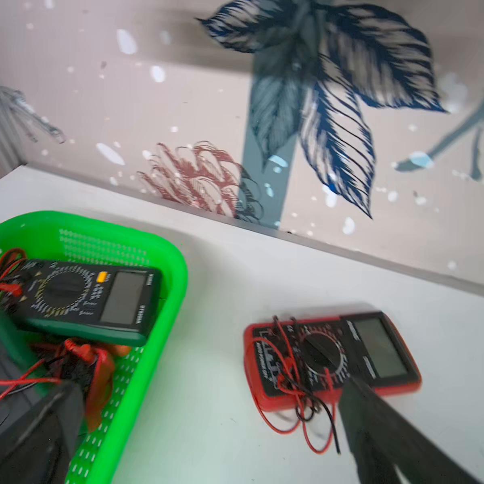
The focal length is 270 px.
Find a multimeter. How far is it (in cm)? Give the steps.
Location: (353, 345)
Opposite edges: (245, 370), (407, 348)
Size in the image = sqrt((407 - 245)^2 + (370 - 348)^2) = 163 px
Real size: about 18.9 cm
Distance = focal length * real size / size in the image = 270 * 18.9 / 163 = 31.3 cm
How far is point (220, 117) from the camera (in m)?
0.442
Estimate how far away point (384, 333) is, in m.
0.324
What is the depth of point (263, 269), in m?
0.428
